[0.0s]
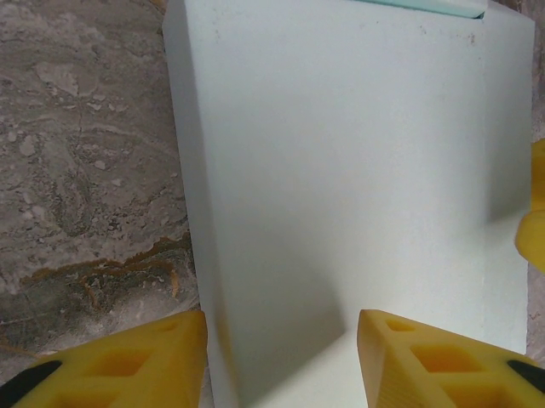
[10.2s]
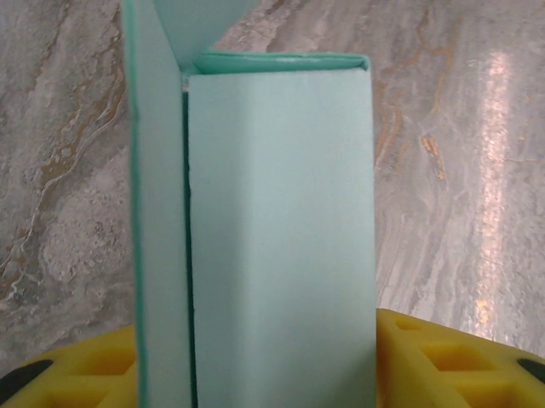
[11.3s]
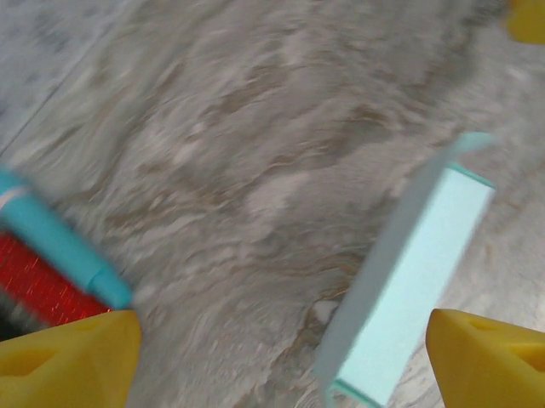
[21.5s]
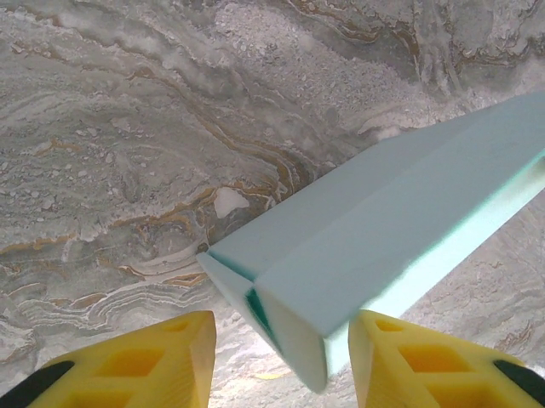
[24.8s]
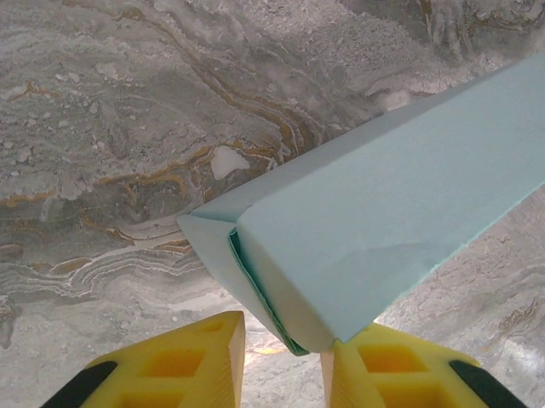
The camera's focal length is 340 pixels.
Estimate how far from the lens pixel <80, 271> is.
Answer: I'd estimate 16.1 cm.
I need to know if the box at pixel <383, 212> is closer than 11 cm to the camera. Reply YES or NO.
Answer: YES
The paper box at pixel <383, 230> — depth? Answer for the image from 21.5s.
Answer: It's 11.7 cm away.
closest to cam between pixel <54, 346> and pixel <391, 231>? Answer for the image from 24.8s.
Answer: I'd say pixel <391, 231>.
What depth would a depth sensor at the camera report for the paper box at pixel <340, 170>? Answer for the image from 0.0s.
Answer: Its depth is about 9.1 cm.
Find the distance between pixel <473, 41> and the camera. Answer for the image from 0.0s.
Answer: About 11.0 cm from the camera.
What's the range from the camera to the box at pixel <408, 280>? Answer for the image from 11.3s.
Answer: Looks like 19.0 cm.
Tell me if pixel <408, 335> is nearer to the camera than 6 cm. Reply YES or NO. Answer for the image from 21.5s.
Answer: NO
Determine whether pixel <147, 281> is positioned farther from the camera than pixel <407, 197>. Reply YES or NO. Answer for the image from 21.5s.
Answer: YES
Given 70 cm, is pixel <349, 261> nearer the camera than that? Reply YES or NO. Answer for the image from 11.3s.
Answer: YES
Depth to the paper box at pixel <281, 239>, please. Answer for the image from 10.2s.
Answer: The camera is 7.0 cm from the paper box at pixel <281, 239>.
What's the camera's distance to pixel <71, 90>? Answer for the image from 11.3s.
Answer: About 42.3 cm from the camera.
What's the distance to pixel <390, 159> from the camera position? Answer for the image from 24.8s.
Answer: Depth: 9.4 cm.
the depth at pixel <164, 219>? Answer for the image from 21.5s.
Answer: It's about 19.5 cm away.
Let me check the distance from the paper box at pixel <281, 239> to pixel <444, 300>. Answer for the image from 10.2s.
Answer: The distance is about 13.6 cm.
